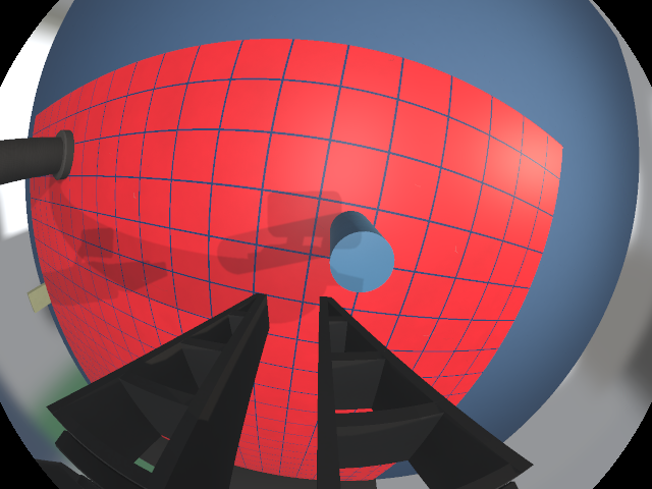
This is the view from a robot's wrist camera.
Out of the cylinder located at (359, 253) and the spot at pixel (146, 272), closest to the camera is the cylinder located at (359, 253).
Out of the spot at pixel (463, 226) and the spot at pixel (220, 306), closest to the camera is the spot at pixel (463, 226).
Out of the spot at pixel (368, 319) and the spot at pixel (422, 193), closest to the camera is the spot at pixel (422, 193).
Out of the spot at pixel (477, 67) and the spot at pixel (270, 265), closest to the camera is the spot at pixel (270, 265).
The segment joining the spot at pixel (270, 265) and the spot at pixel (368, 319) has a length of 5 inches.
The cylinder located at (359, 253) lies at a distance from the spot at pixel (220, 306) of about 8 inches.
